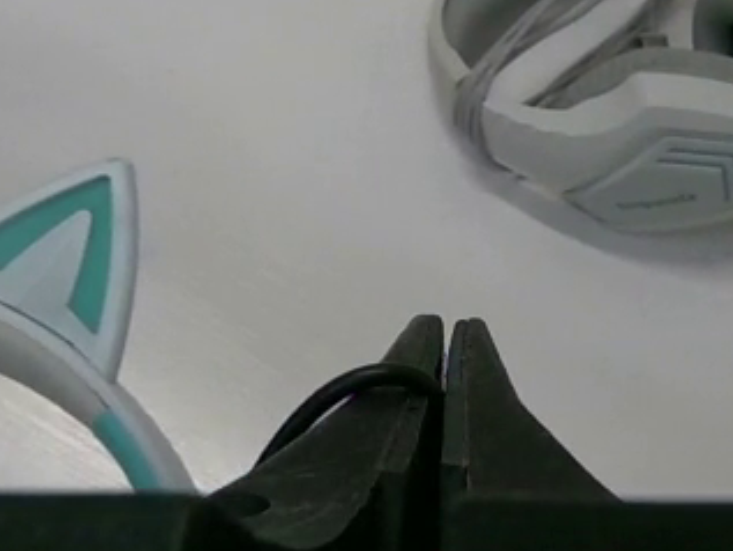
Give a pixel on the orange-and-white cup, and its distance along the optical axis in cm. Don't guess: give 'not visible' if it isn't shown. not visible
Is a headset in the frame? Yes.
Locate the cat ear and estimate the distance from the camera (cm). Don't guess: give 'not visible' if it isn't shown. [58, 253], 21 centimeters
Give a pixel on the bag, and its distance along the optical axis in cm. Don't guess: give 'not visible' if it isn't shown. not visible
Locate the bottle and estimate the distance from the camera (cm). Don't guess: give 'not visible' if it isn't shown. not visible
